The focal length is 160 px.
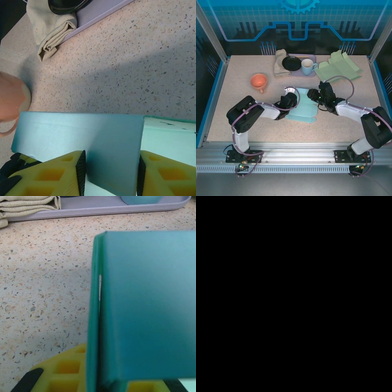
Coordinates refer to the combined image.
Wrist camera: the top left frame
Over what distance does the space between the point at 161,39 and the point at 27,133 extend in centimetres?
18.3

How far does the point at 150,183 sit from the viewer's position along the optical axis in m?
0.06

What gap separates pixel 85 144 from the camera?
3.87 inches

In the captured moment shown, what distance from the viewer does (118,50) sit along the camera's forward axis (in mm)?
231

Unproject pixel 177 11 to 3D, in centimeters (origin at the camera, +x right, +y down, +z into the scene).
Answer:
(9.3, -10.1, 18.0)

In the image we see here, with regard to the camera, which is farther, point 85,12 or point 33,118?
point 85,12

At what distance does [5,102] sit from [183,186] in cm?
35.1

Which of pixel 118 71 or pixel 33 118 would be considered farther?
pixel 118 71

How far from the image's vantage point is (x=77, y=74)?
0.29 metres

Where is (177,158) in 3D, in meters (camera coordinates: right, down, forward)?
(0.075, 0.057, 0.145)

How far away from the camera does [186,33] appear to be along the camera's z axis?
169mm

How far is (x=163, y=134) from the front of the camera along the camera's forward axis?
0.515 ft

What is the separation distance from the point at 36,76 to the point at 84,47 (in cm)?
16.9

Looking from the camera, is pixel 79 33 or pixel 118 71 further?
pixel 79 33

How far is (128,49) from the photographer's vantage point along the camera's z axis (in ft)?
0.72

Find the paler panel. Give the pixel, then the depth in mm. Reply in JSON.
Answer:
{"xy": [188, 143], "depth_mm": 140}

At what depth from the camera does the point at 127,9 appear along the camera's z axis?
0.765 ft

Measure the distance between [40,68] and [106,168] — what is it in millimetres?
354
